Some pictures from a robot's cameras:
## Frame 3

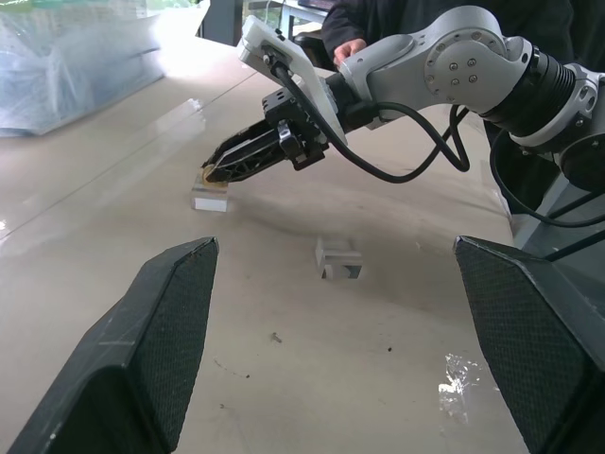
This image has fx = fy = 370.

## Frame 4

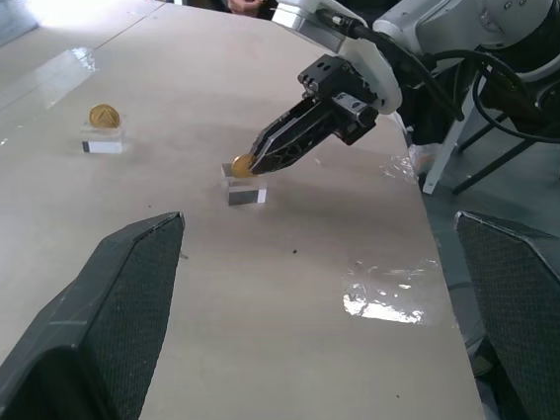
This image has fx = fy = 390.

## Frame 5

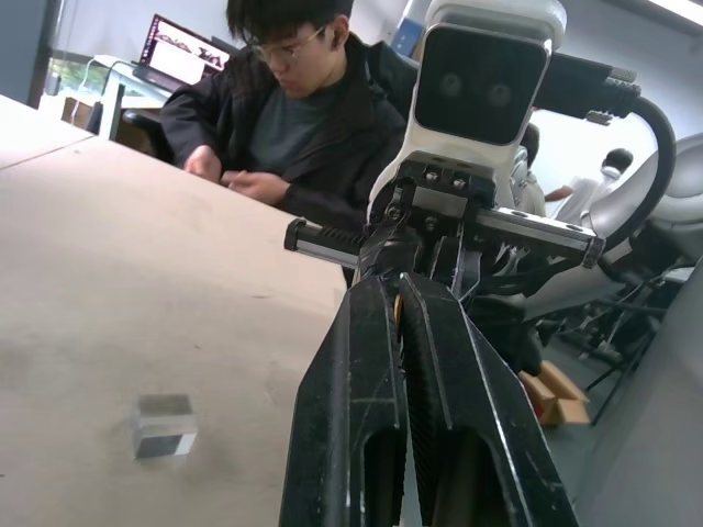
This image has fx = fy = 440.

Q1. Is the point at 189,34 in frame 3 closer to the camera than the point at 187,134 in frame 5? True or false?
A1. True.

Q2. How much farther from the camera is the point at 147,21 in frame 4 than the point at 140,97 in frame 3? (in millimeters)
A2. 110 millimetres.

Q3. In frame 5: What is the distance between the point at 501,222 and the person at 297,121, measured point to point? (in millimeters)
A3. Around 870 millimetres.

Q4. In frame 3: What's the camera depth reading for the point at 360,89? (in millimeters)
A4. Around 263 millimetres.

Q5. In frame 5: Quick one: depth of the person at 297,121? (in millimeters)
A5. Around 963 millimetres.

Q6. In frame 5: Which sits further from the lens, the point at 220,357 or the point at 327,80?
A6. The point at 327,80.

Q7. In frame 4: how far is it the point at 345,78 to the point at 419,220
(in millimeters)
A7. Around 120 millimetres.

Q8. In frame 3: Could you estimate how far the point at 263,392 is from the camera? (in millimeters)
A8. Around 195 millimetres.

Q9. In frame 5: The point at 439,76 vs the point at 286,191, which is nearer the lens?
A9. The point at 439,76.

